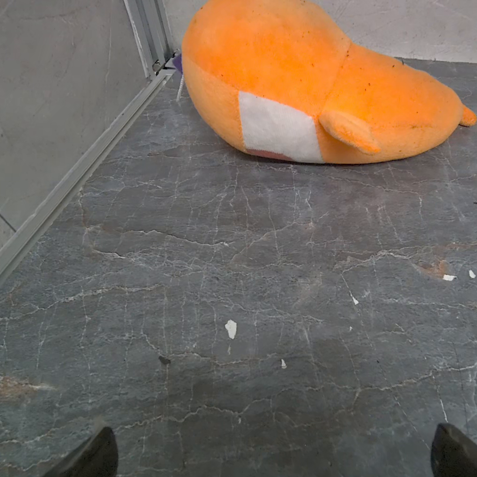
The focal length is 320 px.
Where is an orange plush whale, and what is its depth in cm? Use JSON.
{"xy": [305, 99], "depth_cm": 19.1}
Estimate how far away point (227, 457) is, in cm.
14.0
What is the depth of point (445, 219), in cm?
21.3
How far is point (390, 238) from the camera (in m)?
0.20
